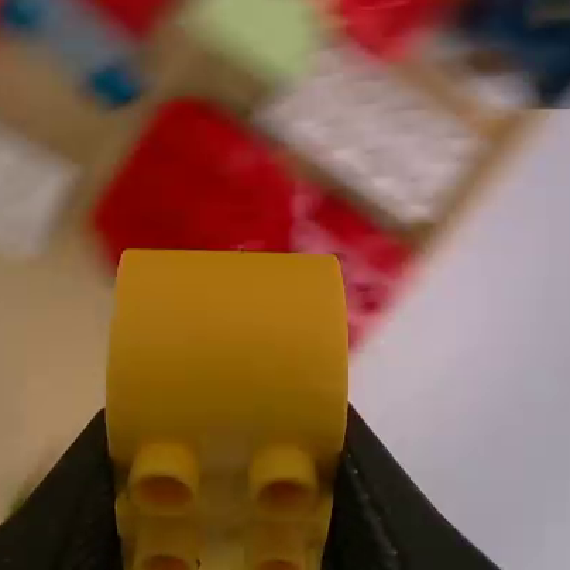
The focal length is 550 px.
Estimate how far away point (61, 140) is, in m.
0.18
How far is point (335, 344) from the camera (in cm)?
7.7
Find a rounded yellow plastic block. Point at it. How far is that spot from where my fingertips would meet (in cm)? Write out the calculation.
Where the fingertips would meet: at (222, 436), depth: about 9.5 cm
Rounded yellow plastic block: at (229, 350), depth: about 7.6 cm
Forward = object depth - fingertip depth = 7.6 - 9.5 = -1.9 cm
Right of the fingertips: about 0.1 cm
Down from the fingertips: about -1.9 cm
Total distance = sqrt(forward^2 + right^2 + down^2) = sqrt((-1.9)^2 + 0.1^2 + (-1.9)^2) = 2.7 cm
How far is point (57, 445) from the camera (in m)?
0.21
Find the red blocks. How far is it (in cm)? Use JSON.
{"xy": [195, 189], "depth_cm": 17.2}
